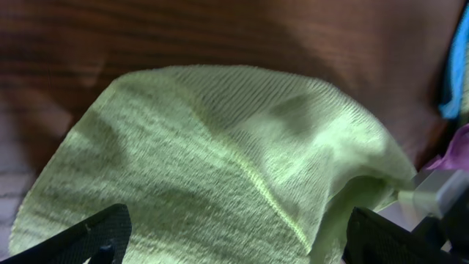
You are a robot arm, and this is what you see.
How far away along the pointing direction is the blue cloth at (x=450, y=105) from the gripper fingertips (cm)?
around 22.5 centimeters
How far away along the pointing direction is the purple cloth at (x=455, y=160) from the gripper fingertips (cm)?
around 21.8 centimeters
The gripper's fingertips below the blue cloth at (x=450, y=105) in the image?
yes
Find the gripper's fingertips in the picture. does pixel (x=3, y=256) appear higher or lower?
lower
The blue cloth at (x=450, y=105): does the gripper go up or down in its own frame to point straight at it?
down
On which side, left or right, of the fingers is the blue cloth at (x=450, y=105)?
right
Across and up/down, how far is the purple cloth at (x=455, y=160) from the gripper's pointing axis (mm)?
319 millimeters right, then 115 millimeters down
